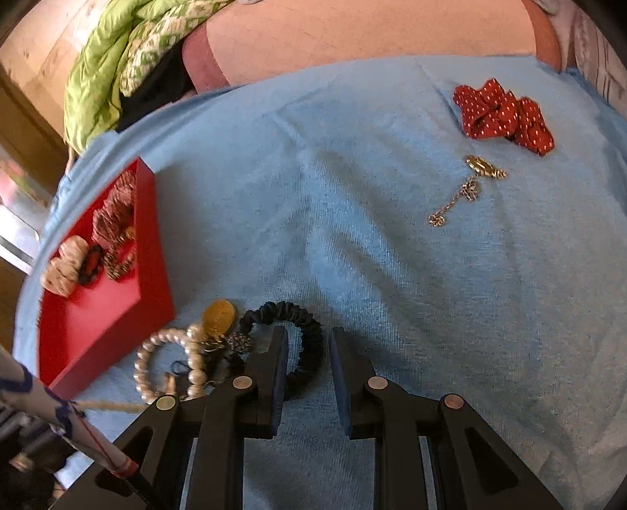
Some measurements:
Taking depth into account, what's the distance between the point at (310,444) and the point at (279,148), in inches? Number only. 8.8
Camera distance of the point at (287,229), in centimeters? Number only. 16.6
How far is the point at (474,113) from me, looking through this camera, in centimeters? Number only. 15.3
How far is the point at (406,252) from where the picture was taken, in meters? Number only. 0.134
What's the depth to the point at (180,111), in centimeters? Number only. 38.3
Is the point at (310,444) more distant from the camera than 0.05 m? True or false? true
